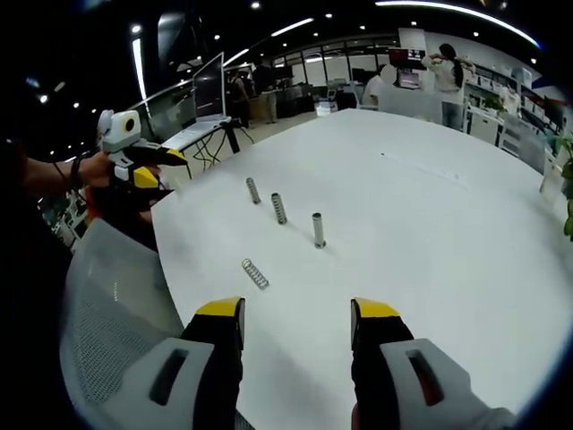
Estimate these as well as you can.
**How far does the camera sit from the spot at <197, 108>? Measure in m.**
0.659

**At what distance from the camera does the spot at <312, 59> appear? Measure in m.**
4.084

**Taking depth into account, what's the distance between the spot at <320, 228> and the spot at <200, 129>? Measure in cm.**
57.7

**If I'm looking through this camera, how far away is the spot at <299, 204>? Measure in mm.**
359

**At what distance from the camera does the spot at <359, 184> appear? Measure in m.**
0.375

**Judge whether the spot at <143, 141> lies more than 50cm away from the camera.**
nope

